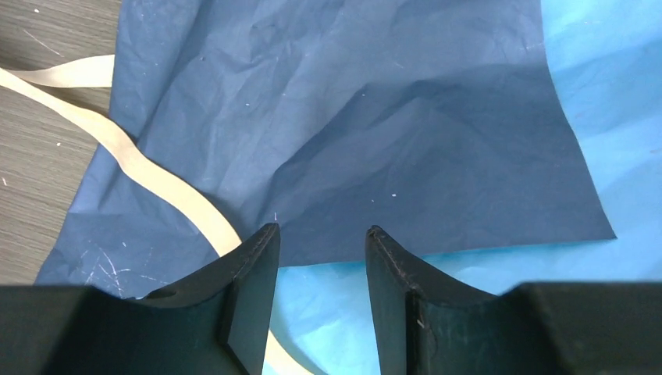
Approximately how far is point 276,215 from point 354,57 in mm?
123

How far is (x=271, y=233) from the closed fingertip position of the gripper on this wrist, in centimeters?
2.7

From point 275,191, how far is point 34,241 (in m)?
0.244

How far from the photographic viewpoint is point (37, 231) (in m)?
0.304

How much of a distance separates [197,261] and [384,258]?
209 millimetres

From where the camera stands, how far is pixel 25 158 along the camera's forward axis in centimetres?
28.9

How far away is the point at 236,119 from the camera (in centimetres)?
25.3

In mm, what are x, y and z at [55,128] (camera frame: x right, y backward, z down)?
(-226, -278, -53)

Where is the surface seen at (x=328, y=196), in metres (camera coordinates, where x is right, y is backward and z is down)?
(0.001, -0.236, 0.003)

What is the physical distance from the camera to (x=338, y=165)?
23.6 centimetres

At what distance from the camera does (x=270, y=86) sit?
0.244 meters

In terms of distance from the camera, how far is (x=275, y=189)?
24.6cm

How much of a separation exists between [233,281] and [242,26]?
0.675ft

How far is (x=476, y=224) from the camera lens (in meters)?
0.208

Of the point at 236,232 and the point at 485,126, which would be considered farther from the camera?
the point at 236,232

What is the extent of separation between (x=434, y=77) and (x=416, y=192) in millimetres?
78

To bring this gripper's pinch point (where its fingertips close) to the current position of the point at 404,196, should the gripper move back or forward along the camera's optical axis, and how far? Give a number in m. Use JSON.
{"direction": "forward", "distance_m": 0.068}

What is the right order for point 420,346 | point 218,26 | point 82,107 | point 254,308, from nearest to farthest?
point 420,346, point 254,308, point 218,26, point 82,107

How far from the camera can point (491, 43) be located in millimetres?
212

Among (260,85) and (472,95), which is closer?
(472,95)

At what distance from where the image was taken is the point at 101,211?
0.943 feet

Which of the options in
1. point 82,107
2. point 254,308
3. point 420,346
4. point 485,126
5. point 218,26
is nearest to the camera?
point 420,346

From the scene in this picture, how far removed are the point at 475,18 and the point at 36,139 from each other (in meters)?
0.355

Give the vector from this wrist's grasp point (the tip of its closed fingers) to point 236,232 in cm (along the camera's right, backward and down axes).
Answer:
(-6.2, -9.2, 1.1)

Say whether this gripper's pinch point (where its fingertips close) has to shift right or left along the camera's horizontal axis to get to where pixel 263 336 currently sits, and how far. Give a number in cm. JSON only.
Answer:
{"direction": "left", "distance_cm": 1.9}

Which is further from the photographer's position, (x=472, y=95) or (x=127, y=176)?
(x=127, y=176)

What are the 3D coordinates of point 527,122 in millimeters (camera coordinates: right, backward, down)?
(126, -211, -44)
